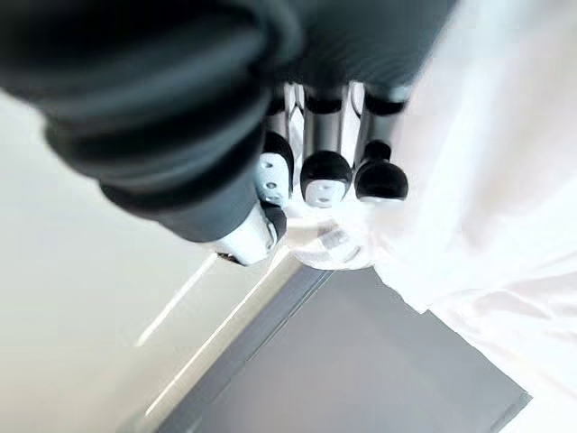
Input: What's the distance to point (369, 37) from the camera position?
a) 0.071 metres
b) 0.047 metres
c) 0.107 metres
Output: a
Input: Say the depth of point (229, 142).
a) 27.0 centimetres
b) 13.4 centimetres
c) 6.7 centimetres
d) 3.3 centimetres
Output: c
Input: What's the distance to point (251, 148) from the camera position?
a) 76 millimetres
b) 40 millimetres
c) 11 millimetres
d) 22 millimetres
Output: a
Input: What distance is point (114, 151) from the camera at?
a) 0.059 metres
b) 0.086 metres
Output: a
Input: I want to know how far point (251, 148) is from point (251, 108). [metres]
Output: 0.012 metres.
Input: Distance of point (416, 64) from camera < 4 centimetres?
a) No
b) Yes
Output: a
